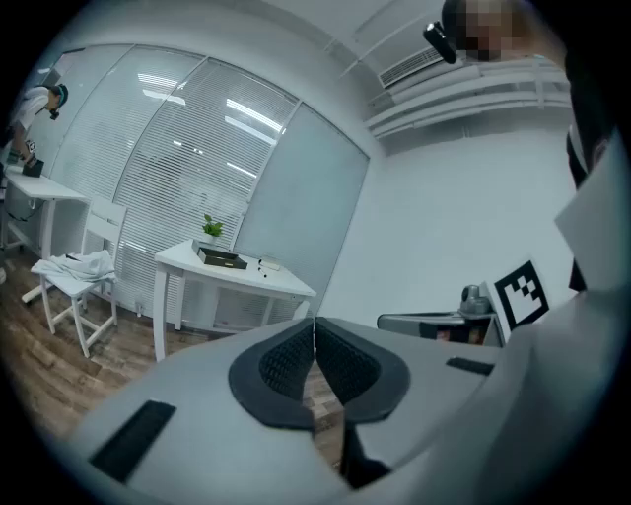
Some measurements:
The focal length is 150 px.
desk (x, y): column 232, row 277
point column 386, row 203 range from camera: 1.68 metres
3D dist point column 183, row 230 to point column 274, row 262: 0.76 metres
